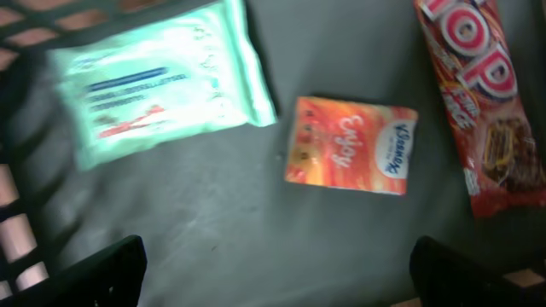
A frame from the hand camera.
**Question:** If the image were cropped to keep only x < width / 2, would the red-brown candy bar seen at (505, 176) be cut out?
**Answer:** yes

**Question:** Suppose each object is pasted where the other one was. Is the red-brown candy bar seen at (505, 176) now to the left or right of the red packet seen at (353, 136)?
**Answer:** left

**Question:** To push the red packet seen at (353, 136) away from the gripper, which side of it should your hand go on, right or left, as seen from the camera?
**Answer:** left

